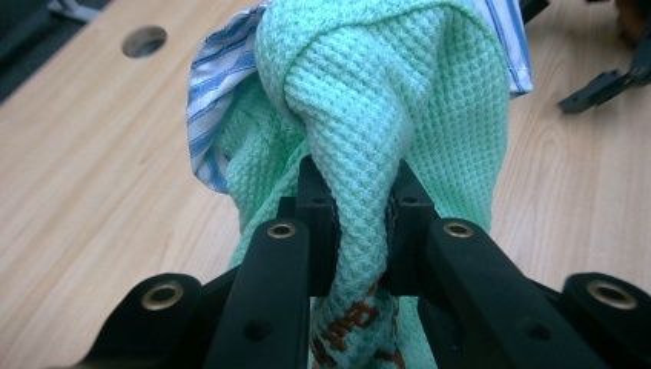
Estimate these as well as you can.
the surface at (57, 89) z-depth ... 338 mm
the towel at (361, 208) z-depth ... 82 mm
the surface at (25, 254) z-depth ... 261 mm
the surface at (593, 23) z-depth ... 306 mm
